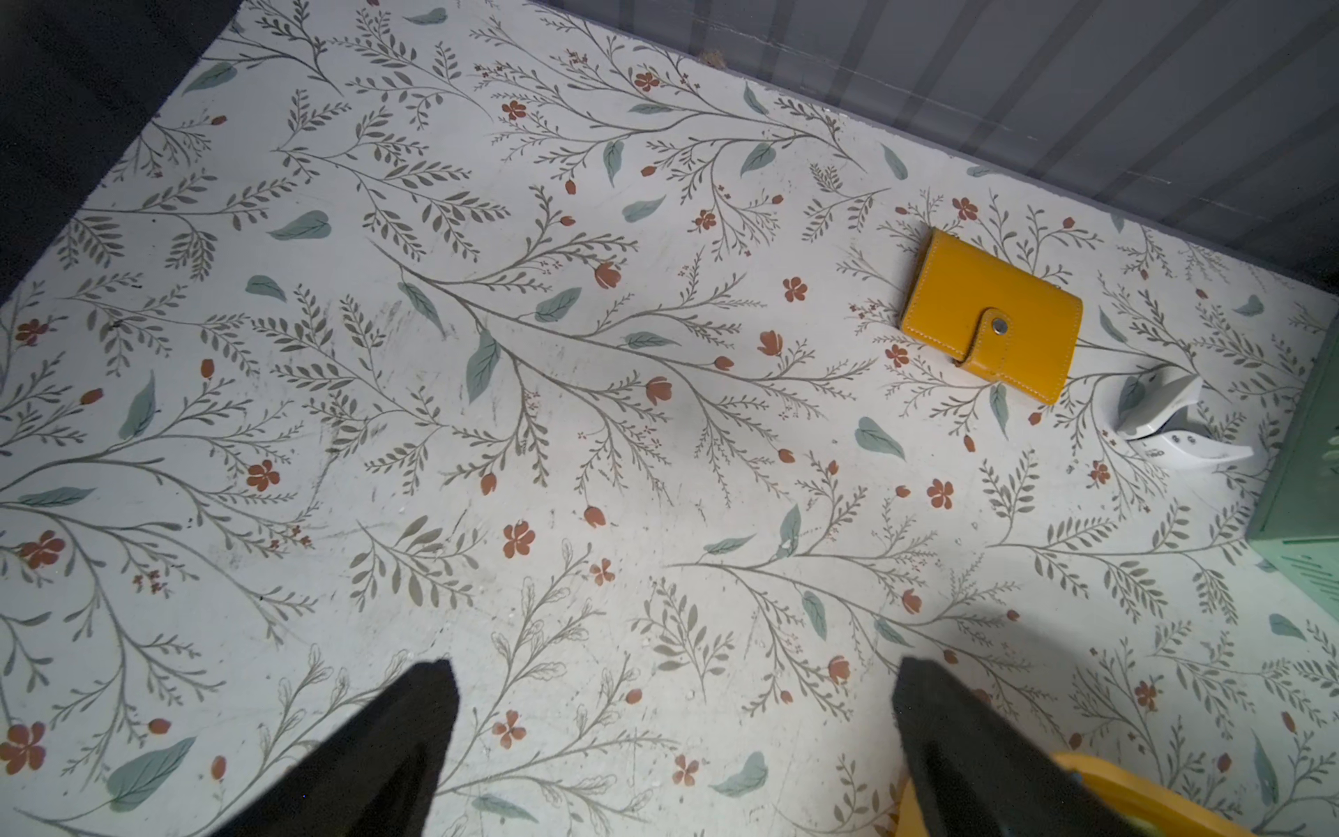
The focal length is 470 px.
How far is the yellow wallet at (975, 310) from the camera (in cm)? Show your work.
Real span ~ 10.4 cm
Opposite edges: (916, 281), (1071, 358)
Span in the image = sqrt((1071 - 916)**2 + (358 - 281)**2) = 173 px
Depth = focal length * real span / span in the image = 470 * 10.4 / 173 = 28.3 cm
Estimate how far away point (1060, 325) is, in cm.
29.0
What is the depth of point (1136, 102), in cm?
31.2
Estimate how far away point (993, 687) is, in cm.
24.6
